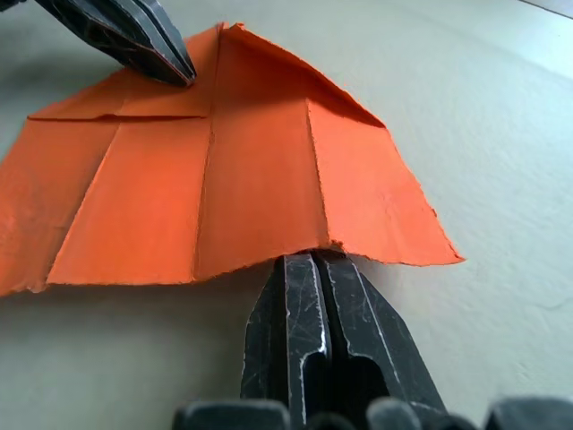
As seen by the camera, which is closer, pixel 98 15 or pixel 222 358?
pixel 222 358

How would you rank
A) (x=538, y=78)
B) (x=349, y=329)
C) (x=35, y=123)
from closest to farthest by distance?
(x=349, y=329), (x=35, y=123), (x=538, y=78)

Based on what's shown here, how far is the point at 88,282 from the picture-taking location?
0.095 meters

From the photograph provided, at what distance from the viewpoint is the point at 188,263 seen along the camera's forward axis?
0.101 meters

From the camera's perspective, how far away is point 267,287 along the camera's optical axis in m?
0.078

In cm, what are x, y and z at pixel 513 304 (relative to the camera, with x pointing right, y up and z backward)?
(7.0, -2.8, -10.7)

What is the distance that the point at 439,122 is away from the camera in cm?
15.2

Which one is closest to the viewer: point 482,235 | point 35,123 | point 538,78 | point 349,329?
point 349,329

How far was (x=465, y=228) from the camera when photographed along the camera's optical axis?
12.2cm

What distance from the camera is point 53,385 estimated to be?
91 mm

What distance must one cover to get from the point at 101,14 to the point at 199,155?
0.069 meters

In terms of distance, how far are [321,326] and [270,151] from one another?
0.071 m

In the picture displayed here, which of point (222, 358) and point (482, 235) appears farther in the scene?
point (482, 235)

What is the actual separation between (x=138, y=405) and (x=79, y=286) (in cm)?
4.2

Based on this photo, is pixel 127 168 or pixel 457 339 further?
pixel 127 168

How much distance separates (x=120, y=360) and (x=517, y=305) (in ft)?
0.384

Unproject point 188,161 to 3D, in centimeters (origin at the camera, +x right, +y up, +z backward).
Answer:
(-3.6, 1.8, -12.7)

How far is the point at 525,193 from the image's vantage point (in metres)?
0.131

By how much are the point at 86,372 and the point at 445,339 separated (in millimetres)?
99

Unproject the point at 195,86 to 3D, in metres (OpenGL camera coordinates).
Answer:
(-0.040, 0.055, -0.152)

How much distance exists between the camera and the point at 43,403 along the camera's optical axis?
88 mm

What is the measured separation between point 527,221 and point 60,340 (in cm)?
15.5

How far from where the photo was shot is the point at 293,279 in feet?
0.240
